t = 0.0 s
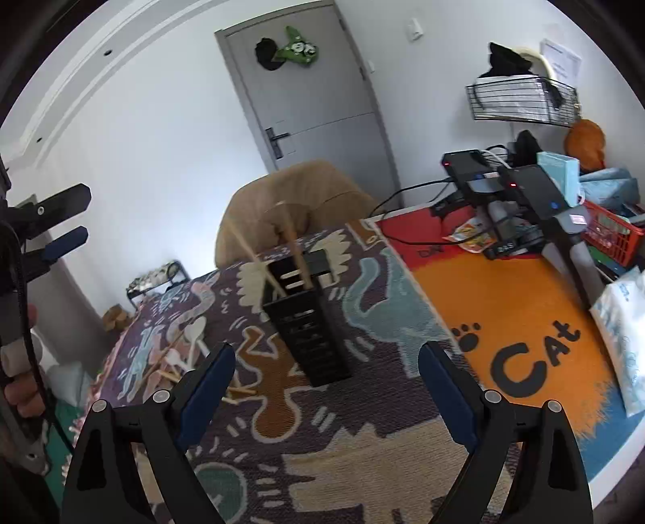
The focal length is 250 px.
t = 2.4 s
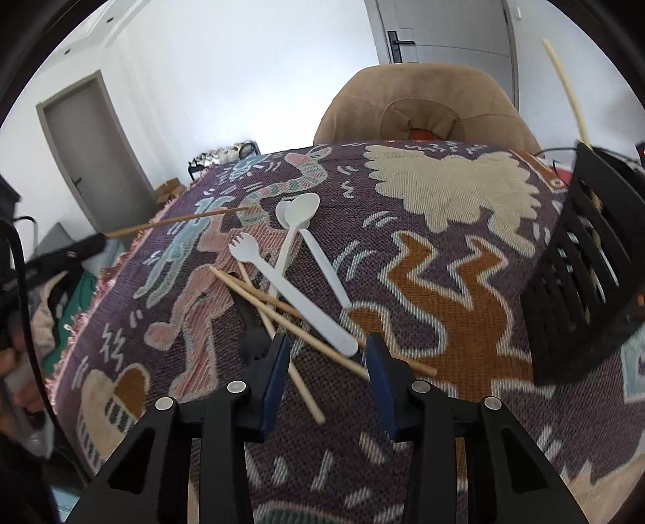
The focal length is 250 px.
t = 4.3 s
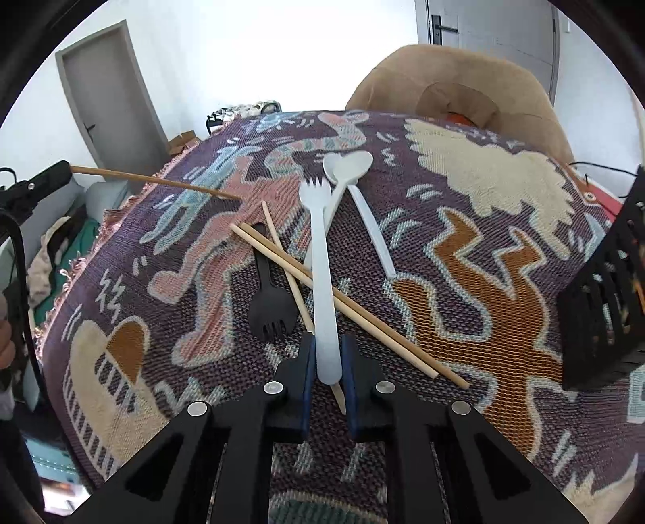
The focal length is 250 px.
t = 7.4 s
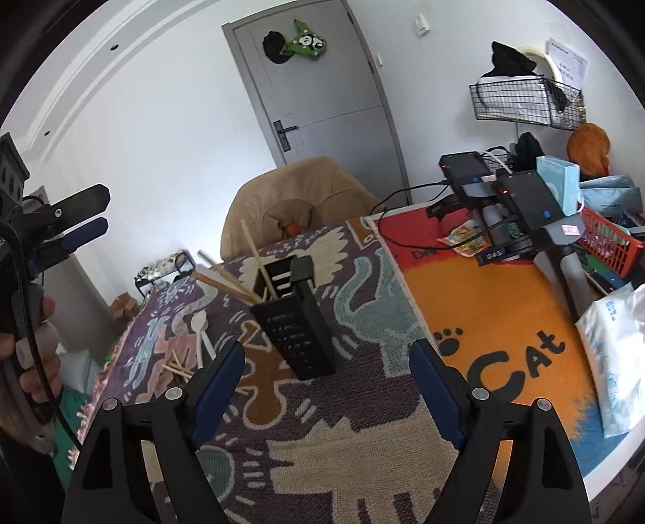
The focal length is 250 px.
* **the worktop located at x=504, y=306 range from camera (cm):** 26.3
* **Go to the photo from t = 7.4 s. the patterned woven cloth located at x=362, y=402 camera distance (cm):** 23.0
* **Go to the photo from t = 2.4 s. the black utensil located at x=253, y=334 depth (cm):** 17.7
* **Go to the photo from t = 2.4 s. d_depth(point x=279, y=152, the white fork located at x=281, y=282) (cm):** 28.8
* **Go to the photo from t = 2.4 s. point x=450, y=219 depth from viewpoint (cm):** 21.8
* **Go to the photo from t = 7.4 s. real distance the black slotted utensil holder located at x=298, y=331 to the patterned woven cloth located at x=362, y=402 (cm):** 10.0
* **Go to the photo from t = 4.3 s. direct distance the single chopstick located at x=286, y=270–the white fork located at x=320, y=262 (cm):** 2.6
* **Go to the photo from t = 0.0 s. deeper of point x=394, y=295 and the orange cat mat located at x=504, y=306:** point x=394, y=295
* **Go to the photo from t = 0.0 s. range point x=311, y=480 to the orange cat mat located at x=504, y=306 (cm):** 29.0
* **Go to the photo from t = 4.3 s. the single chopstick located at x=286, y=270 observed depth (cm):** 16.7
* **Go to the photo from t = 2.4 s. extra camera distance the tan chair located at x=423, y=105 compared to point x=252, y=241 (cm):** 22.1
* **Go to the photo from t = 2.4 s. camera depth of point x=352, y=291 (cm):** 18.8
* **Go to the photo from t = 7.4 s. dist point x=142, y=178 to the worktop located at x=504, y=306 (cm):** 235.0
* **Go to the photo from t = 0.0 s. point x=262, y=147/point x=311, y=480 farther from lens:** point x=262, y=147
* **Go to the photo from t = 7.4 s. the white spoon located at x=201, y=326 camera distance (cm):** 40.9
